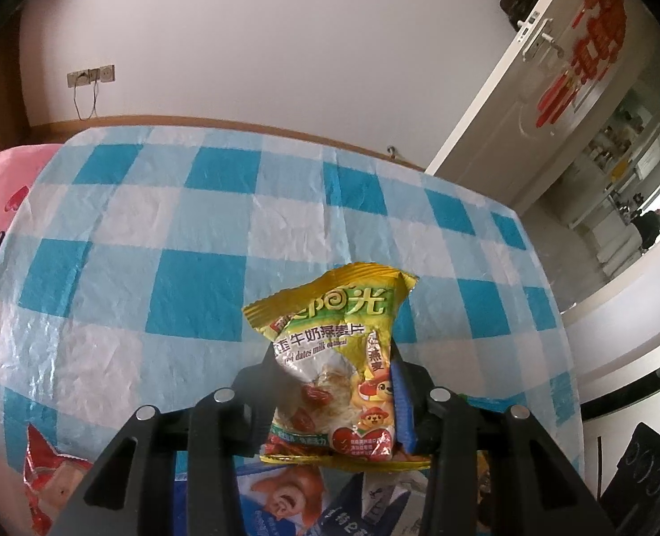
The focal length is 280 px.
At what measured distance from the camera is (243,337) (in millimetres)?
141

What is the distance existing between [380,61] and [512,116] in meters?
0.576

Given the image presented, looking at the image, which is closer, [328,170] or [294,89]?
[328,170]

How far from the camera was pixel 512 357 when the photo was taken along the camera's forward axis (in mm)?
196

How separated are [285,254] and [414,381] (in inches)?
4.65

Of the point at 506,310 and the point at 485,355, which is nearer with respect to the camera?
the point at 485,355

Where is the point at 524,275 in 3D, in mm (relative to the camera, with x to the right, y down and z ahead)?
(233, 8, 268)

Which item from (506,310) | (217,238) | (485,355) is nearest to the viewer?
(217,238)

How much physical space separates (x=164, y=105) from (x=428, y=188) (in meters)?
1.327

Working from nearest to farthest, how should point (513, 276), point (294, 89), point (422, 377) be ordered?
point (422, 377) → point (513, 276) → point (294, 89)

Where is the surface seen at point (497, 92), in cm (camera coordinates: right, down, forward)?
(54.6, -58.0, 63.8)

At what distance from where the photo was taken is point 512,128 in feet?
2.610

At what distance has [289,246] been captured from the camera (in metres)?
0.182

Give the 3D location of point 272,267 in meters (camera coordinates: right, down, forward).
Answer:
(-0.036, -0.001, 0.169)

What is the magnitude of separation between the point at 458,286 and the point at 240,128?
1290 mm

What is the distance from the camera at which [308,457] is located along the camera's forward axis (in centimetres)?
8.2

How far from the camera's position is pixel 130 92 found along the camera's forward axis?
84.8 centimetres

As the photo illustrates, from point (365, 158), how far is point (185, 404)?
0.266 meters

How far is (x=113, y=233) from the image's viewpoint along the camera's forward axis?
14.1 centimetres

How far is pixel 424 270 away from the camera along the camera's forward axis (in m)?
0.212

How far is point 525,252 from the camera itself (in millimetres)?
297

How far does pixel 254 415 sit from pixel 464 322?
0.181m

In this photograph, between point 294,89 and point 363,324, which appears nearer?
point 363,324
